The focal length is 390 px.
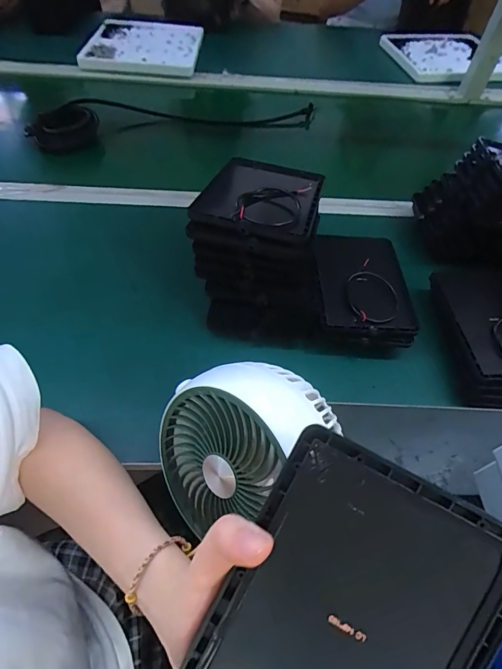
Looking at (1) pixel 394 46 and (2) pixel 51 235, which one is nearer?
(2) pixel 51 235

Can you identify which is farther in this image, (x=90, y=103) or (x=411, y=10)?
(x=411, y=10)

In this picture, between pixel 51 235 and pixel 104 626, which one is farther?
pixel 51 235

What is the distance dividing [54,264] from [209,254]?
0.368 m

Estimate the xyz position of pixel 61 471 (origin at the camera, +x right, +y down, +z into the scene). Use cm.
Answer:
(-13.9, 10.0, 28.7)

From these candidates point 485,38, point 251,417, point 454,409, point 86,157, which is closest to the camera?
point 251,417

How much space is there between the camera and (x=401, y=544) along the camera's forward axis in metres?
0.185

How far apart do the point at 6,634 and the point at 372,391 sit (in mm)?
382

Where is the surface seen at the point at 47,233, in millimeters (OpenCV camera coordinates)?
(-329, -163, 633)

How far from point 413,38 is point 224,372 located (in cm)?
129.7

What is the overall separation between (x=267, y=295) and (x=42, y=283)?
0.435 metres

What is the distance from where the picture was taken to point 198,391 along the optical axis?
276 mm

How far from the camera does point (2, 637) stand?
239 millimetres

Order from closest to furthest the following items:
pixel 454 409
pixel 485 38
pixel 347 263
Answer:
pixel 454 409, pixel 347 263, pixel 485 38

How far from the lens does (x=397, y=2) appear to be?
1.252 meters

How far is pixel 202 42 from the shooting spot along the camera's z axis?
1053 mm

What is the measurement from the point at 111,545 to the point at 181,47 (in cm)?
115.2

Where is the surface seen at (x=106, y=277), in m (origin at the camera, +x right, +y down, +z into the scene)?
(-0.255, -0.100, 0.689)

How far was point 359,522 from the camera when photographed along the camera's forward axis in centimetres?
18.5

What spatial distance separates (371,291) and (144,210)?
0.378 meters

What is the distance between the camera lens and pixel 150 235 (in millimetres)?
661

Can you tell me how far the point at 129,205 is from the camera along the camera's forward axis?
2.036 feet

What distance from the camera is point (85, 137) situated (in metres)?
0.718
